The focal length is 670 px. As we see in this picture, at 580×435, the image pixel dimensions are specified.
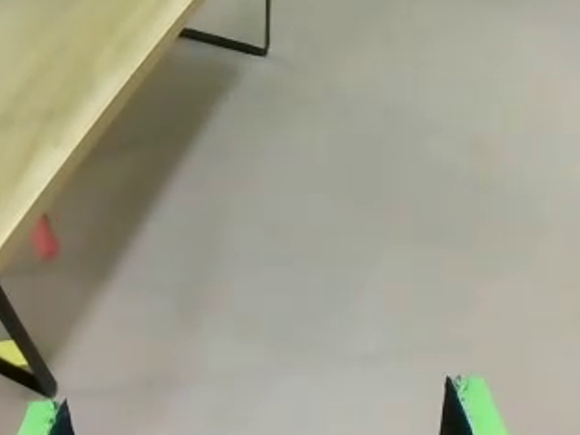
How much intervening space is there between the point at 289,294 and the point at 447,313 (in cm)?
12.3

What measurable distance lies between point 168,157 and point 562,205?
358 mm

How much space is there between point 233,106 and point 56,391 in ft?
1.028

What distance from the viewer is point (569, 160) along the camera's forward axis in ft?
2.012

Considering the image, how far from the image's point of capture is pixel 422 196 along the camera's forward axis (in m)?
0.577

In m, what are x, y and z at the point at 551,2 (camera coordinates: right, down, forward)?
(0.332, -0.264, 0.776)

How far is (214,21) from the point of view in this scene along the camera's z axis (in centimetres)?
71.2

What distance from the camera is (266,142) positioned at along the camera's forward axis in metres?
0.606

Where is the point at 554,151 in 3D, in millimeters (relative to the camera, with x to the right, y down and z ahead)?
(258, -62, 621)

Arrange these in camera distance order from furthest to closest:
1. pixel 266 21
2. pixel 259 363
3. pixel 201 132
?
pixel 266 21
pixel 201 132
pixel 259 363

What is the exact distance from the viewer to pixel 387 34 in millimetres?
710

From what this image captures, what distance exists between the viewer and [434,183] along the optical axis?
1.927ft

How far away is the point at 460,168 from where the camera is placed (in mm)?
600

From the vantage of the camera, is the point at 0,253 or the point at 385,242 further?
the point at 385,242

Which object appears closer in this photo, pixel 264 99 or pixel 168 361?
pixel 168 361

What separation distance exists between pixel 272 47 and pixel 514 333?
0.377m

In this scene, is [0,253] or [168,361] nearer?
[0,253]

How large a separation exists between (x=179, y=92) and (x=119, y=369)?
0.952 feet

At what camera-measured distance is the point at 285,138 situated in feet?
2.005

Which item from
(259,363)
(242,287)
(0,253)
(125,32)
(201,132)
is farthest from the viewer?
(201,132)

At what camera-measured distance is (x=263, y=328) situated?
495mm

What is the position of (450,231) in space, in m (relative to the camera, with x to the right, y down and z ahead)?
(0.135, 0.012, 0.558)

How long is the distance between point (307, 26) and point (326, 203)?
0.241 metres
